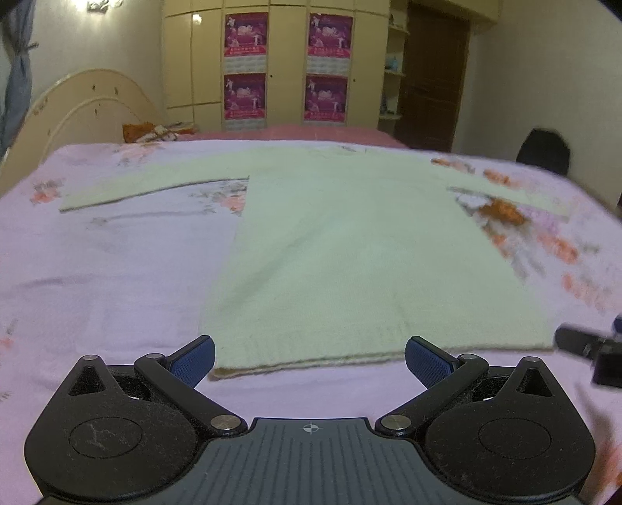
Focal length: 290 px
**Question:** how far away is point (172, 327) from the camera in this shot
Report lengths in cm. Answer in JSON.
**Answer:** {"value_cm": 22.6}

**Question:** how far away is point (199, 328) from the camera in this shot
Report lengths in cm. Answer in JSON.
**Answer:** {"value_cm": 22.6}

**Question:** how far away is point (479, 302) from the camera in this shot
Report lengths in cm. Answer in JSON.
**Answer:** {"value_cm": 27.1}

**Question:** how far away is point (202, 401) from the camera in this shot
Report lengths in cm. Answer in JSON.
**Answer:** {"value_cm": 7.0}

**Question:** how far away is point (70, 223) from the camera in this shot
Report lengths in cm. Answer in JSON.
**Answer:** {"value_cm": 34.5}

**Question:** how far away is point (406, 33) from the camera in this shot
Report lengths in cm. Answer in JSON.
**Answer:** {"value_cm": 209.9}

